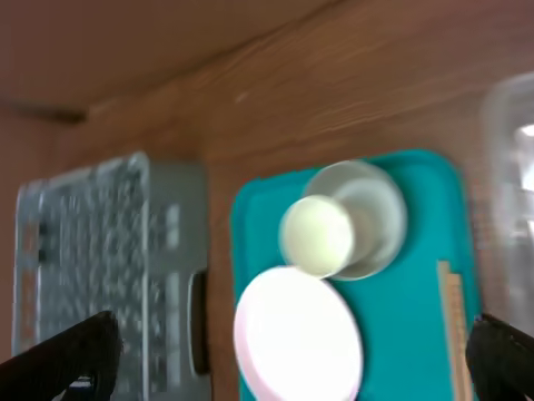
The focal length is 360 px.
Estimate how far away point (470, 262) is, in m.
0.334
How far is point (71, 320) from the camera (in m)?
0.701
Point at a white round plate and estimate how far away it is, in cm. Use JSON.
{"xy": [297, 334], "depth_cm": 44.7}
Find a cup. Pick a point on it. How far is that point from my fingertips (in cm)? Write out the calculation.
Where the fingertips would meet: at (291, 331), depth ≈ 9.5 cm
Cup: at (326, 240), depth ≈ 33.8 cm
Ahead = object depth - fingertip depth = 33.8 - 9.5 = 24.3 cm
Right of the fingertips ≈ 3.2 cm
Down from the fingertips ≈ 0.3 cm
Distance = √(ahead² + right² + down²) = √(24.3² + 3.2² + 0.3²) = 24.5 cm
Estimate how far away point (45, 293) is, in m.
0.784
